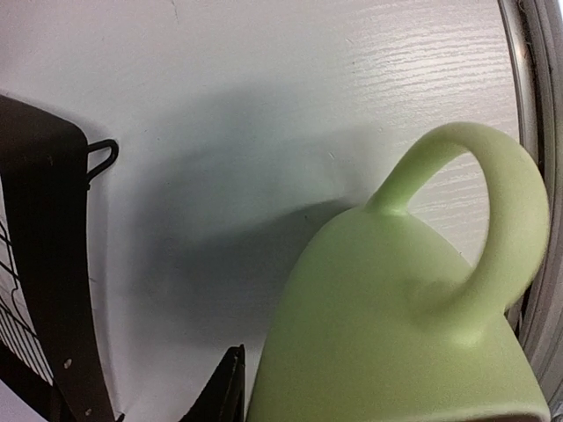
Input: Say the depth of pixel (122, 330). [centimetres]
Output: 21.0 cm
Input: Say the depth of pixel (272, 282). [centimetres]
Output: 15.9 cm
Input: Say the depth of pixel (517, 76). [centimetres]
Output: 9.5 cm
Input: Say the depth of pixel (149, 47). [centimetres]
Output: 12.5 cm
Input: Say the depth of pixel (452, 12). [centimetres]
Output: 9.3 cm
Input: Say the depth of pixel (436, 48). [centimetres]
Output: 10.1 cm
